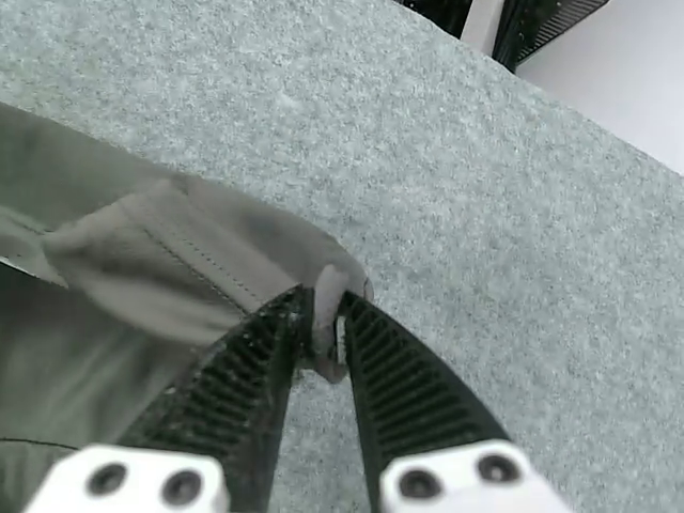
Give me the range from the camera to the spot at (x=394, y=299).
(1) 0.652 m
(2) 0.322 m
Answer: (2)
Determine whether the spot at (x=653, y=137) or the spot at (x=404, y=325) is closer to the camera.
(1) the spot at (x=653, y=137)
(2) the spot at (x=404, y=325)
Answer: (2)
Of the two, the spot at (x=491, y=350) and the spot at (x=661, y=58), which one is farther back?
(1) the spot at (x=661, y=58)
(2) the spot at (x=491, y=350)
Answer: (1)
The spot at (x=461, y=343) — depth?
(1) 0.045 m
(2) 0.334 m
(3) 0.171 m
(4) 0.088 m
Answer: (2)
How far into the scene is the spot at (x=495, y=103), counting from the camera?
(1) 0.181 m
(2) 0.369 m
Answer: (2)
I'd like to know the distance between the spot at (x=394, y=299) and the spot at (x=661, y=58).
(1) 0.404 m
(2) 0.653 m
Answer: (2)
